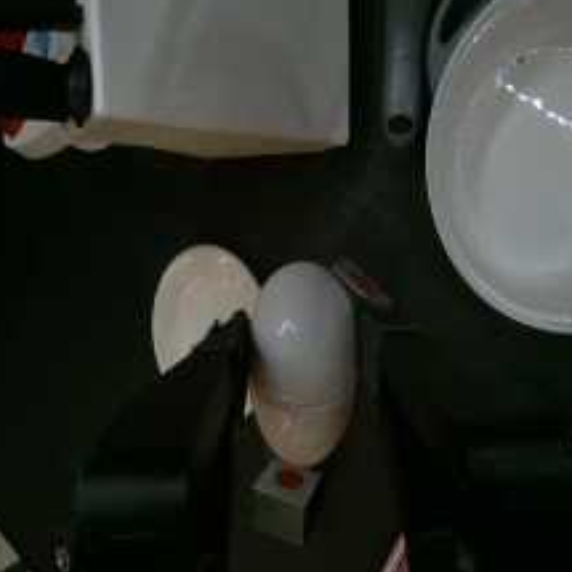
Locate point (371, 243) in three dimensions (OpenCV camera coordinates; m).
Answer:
(0.056, -0.021, 0.277)

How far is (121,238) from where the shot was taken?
0.370 m

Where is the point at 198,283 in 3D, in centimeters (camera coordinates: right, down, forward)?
(-6.8, -0.2, 32.5)

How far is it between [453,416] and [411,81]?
0.568 feet

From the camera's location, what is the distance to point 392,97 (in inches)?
8.60

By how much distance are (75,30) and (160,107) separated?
0.131ft

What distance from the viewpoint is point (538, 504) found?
72 millimetres

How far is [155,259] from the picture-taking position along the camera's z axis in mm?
355

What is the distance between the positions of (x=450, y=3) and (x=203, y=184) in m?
0.199

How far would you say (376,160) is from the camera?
27.1 centimetres

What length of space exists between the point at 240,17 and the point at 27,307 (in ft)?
1.169

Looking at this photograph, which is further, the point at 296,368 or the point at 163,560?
the point at 296,368

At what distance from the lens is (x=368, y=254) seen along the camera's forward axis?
0.910ft

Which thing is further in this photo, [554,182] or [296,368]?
[554,182]

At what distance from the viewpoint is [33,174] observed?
41.6 centimetres

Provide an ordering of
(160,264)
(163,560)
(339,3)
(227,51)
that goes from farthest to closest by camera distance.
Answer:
(160,264) → (339,3) → (227,51) → (163,560)

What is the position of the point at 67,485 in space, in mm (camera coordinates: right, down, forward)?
(-222, 152, 421)

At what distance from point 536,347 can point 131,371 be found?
0.313m

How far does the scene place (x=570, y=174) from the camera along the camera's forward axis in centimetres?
21.5

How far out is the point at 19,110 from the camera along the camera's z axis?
16.1 cm

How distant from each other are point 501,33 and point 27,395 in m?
0.483

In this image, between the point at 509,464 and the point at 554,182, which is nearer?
the point at 509,464

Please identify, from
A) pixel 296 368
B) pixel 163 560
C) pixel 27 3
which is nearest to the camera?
pixel 163 560
